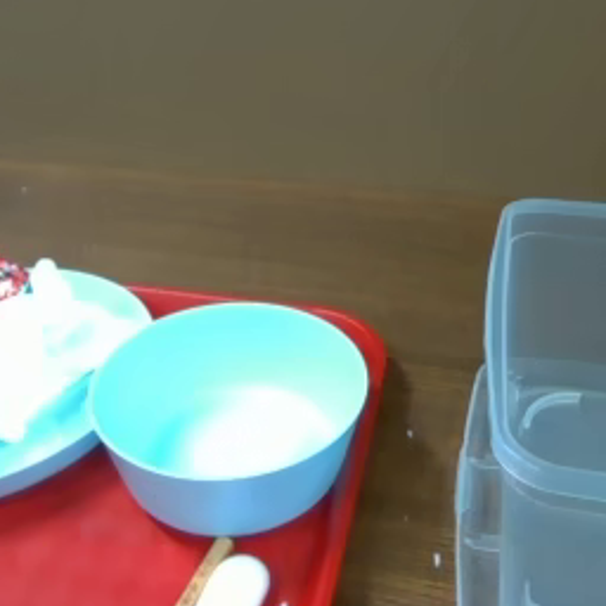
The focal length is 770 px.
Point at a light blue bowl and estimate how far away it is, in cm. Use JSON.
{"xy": [228, 396], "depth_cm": 38.5}
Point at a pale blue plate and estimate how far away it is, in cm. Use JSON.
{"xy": [5, 467], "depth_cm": 34.2}
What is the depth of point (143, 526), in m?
0.322
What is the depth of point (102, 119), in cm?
66.6
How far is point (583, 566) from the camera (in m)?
0.238
